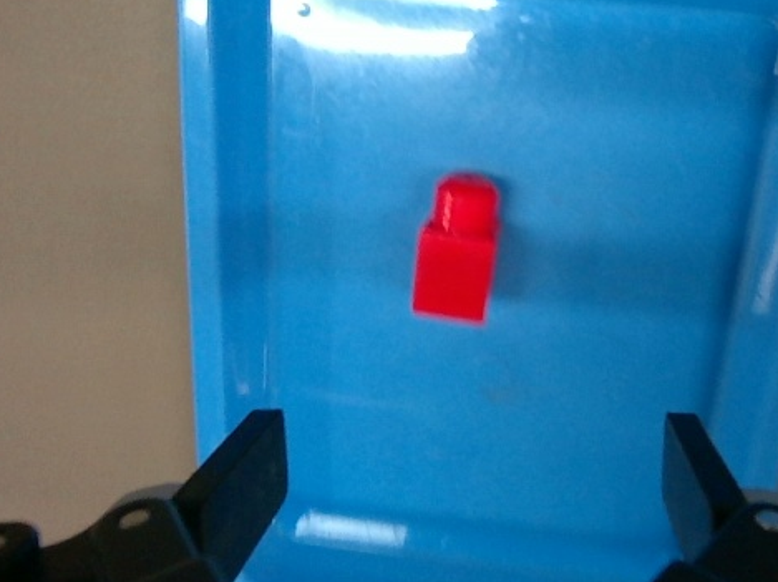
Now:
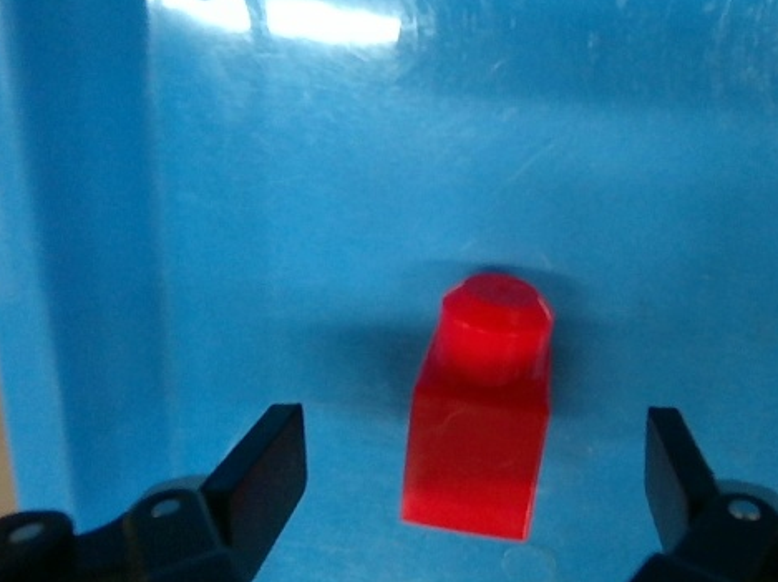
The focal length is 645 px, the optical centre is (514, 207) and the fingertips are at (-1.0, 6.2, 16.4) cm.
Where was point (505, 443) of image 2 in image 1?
[471, 261]
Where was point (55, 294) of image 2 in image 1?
[221, 195]
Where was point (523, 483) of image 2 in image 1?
[481, 285]
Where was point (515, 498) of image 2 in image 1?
[477, 292]
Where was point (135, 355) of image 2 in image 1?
[257, 230]
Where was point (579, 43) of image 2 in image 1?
[515, 42]
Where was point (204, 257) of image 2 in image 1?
[298, 168]
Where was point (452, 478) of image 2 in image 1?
[441, 281]
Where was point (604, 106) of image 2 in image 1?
[529, 78]
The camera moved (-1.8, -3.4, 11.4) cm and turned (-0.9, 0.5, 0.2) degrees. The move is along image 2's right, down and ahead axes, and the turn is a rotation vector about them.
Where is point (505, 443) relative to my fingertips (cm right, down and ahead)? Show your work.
In image 1: (471, 261)
Lens distortion: small
Without the rotation = (471, 261) rotated by (0.9, -0.5, -0.2) degrees = (466, 251)
Shift in y = 251 - 443 = -192 px
Pixels from centre = 251 - 207 = 44 px
Depth = (focal length × move down - pixels from centre × move ahead) / shift = (645 × (-3.4) - 44 × 11.4) / (-192) = (-2193 - 501.6) / (-192) = -2694.6 / (-192) = 14.0 cm
Right of the camera = (x - centre x) × depth / focal length = (505 - 514) × 14.0 / 645 = -0.2 cm
Down from the camera = (y - centre y) × depth / focal length = (443 - 207) × 14.0 / 645 = 5.1 cm
From the fingertips = (right, down, depth) - fingertips = (-0.2, 5.1, 14.0) - (-1.0, 6.2, 16.4) = (0.8, -1.1, -2.4) cm
Between the fingers? maybe
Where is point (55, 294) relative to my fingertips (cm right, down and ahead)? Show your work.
In image 1: (221, 195)
Lens distortion: small
Without the rotation = (221, 195) rotated by (0.9, -0.5, -0.2) degrees = (214, 186)
Shift in x = 214 - 55 = 159 px
Pixels from centre = 214 - 514 = -300 px
Depth = (focal length × move right - pixels from centre × move ahead) / shift = (645 × (-1.8) - (-300) × 11.4) / 159 = (-1161 - (-3420)) / 159 = 2259 / 159 = 14.2 cm
Right of the camera = (x - centre x) × depth / focal length = (55 - 514) × 14.2 / 645 = -10.1 cm
Down from the camera = (y - centre y) × depth / focal length = (294 - 207) × 14.2 / 645 = 1.9 cm
From the fingertips = (right, down, depth) - fingertips = (-10.1, 1.9, 14.2) - (-1.0, 6.2, 16.4) = (-9.1, -4.3, -2.2) cm
Between the fingers? no
